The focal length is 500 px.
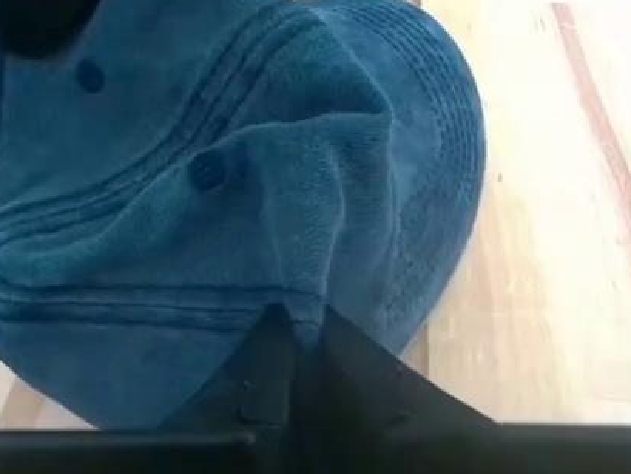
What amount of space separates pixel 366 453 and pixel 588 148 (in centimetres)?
19.6

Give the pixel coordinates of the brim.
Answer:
(442, 115)

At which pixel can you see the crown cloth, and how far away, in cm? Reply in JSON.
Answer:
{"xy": [295, 303], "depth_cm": 10.3}

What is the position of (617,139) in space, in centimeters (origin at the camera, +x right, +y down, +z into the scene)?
(12.3, -4.0, 22.3)

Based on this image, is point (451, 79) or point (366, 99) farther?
point (451, 79)

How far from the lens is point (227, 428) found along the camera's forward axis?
56mm

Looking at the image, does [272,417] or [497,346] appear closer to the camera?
[272,417]

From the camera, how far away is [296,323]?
0.096 m

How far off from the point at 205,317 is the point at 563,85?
0.208 metres

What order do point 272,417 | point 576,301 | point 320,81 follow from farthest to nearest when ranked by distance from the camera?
point 576,301 → point 320,81 → point 272,417

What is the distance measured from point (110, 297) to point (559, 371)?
14.1cm

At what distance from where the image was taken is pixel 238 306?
107mm

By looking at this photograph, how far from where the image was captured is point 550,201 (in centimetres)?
20.6

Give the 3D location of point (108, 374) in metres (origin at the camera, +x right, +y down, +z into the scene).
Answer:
(-0.050, 0.033, 0.114)

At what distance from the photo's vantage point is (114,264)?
0.108 meters

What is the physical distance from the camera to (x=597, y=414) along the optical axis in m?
0.163

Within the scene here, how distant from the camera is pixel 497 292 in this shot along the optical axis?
18.5cm

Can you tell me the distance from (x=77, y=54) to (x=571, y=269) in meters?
0.175

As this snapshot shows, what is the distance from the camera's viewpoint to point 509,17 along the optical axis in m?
0.268
